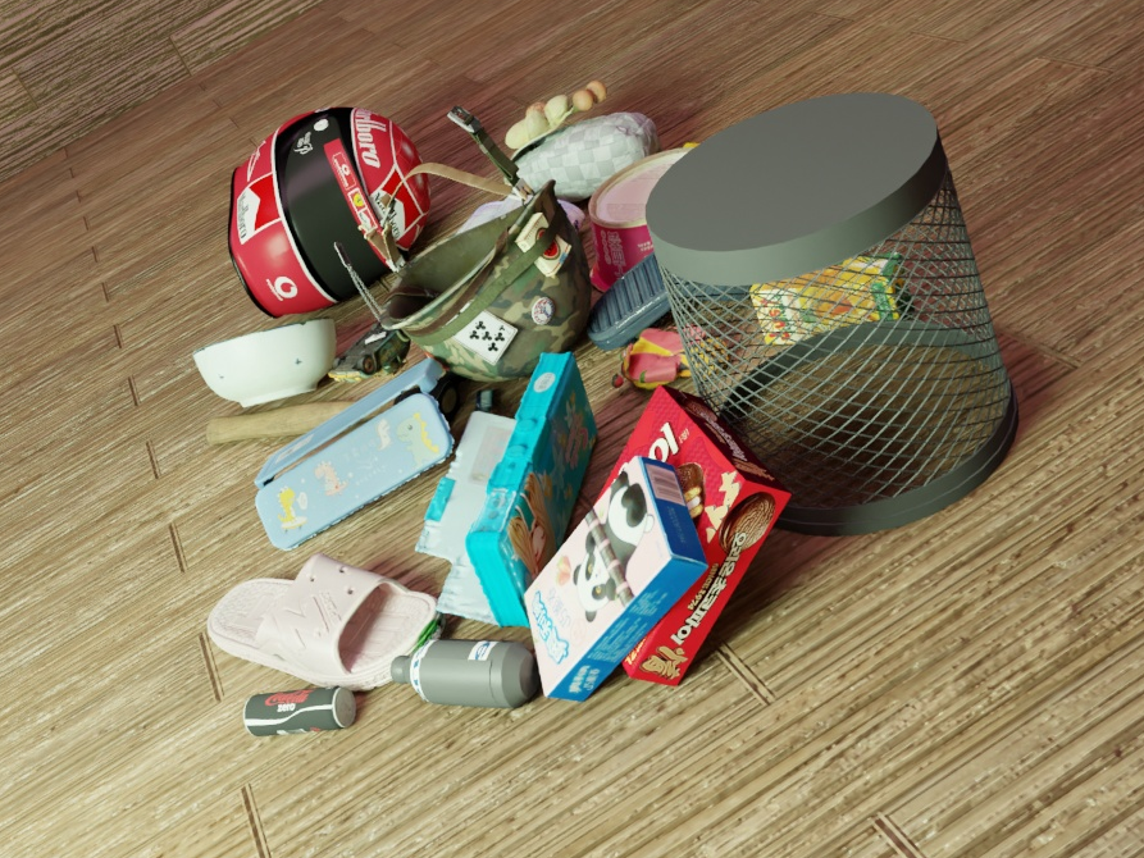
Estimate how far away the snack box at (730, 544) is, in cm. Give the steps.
Opposite edges: (749, 450), (623, 668)
Real size: about 16.9 cm
Apparent size = sqrt((749 - 623)^2 + (668 - 450)^2) = 252 px
Focal length: about 1180 px
Distance = focal length * real size / apparent size = 1180 * 16.9 / 252 = 79.1 cm
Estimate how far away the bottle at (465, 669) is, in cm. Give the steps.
Opposite edges: (391, 670), (538, 677)
Real size: about 10.4 cm
Apparent size = sqrt((538 - 391)^2 + (677 - 670)^2) = 147 px
Distance = focal length * real size / apparent size = 1180 * 10.4 / 147 = 83.5 cm
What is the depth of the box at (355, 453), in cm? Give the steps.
Opposite edges: (255, 509), (454, 393)
Real size: about 20.6 cm
Apparent size = sqrt((454 - 255)^2 + (509 - 393)^2) = 230 px
Distance = focal length * real size / apparent size = 1180 * 20.6 / 230 = 105.7 cm
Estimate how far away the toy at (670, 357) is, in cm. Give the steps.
Opposite edges: (621, 359), (727, 356)
Real size: about 9.2 cm
Apparent size = sqrt((727 - 621)^2 + (359 - 356)^2) = 106 px
Distance = focal length * real size / apparent size = 1180 * 9.2 / 106 = 102.4 cm
